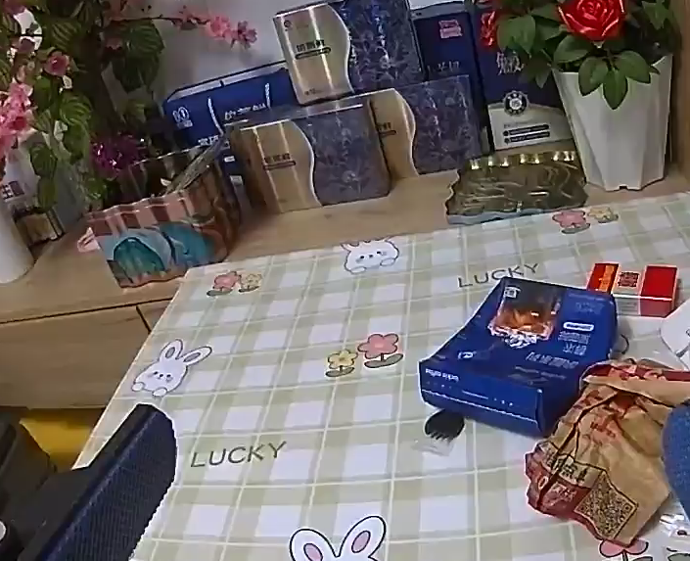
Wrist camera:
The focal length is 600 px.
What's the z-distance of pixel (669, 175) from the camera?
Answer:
Estimated at 790 millimeters.
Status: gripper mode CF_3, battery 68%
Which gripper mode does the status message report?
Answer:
The gripper mode is CF_3.
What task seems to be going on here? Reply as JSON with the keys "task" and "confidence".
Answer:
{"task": "tidying packaging off a table", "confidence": "low"}
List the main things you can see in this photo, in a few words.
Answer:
Gift boxes, potted flowers, patterned tablecloth, packaging, crumpled paper bag
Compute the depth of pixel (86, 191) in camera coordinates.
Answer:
Somewhere near 1093 millimeters.
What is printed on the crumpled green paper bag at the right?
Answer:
The crumpled paper bag is brown, not green, and it has red printing and a QR code on it.
